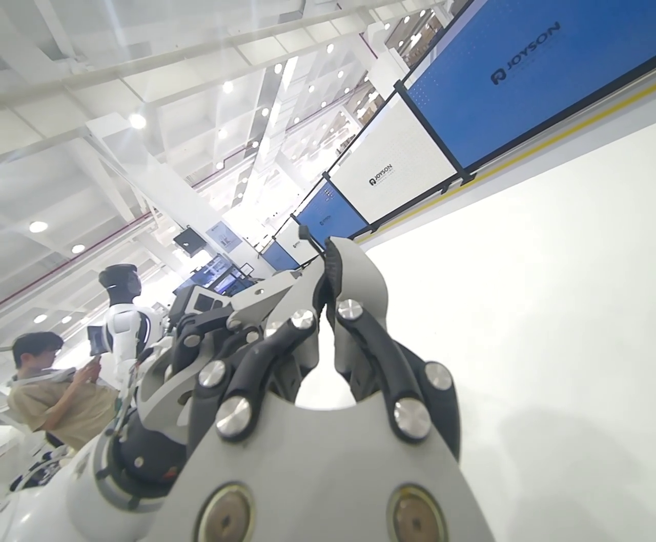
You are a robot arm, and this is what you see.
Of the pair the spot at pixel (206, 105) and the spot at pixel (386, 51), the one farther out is the spot at pixel (386, 51).
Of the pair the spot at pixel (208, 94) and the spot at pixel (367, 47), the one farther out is the spot at pixel (367, 47).
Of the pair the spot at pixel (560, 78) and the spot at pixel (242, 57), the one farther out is the spot at pixel (242, 57).
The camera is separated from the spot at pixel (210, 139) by 7.23 m.
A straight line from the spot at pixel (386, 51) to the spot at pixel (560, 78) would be 9.10 m long.
